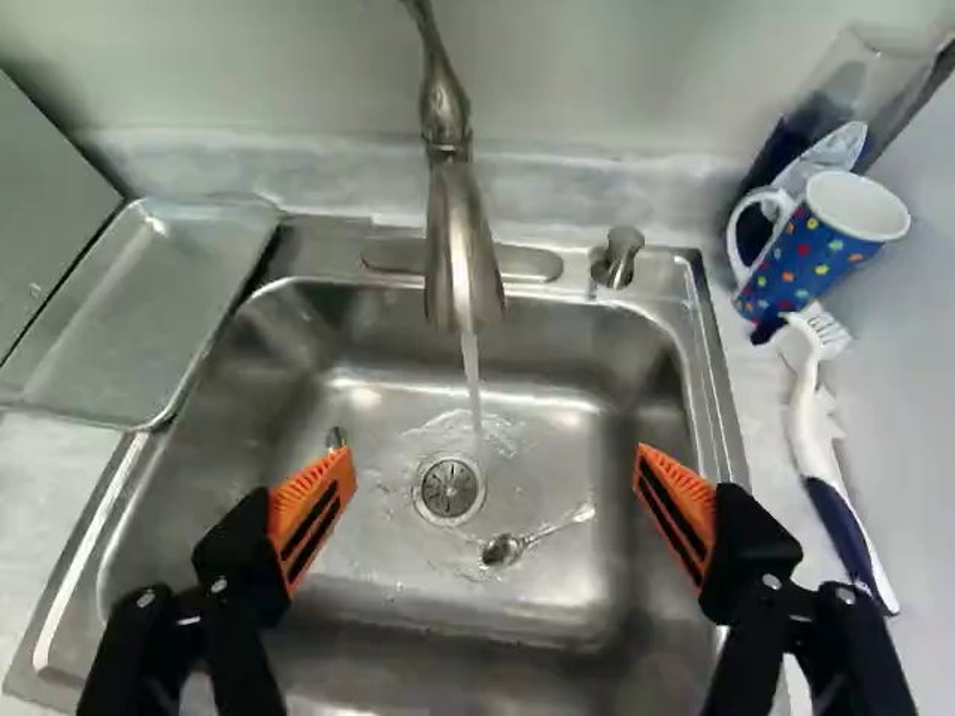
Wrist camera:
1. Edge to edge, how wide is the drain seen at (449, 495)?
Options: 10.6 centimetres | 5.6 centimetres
10.6 centimetres
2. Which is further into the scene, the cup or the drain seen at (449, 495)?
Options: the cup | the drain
the drain
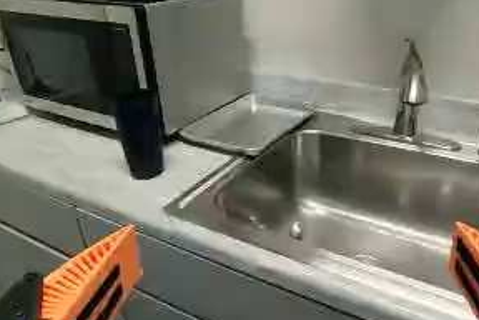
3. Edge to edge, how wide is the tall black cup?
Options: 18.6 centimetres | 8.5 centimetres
8.5 centimetres
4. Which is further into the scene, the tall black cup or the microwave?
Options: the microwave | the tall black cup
the microwave
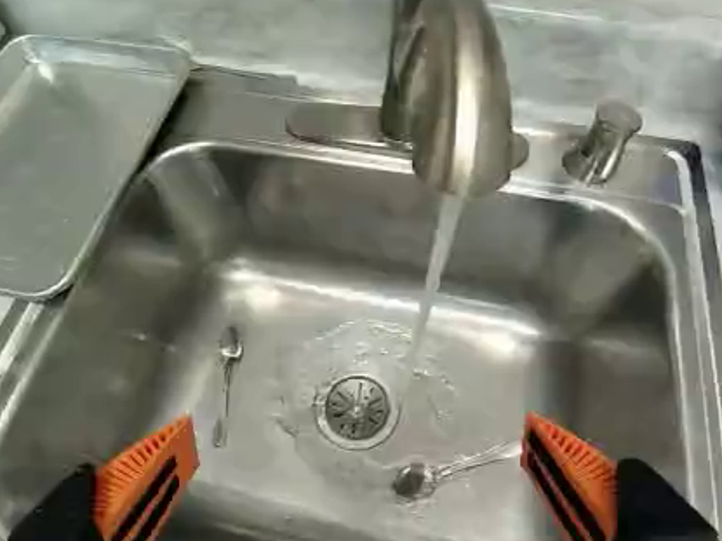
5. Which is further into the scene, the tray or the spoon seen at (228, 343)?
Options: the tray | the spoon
the spoon
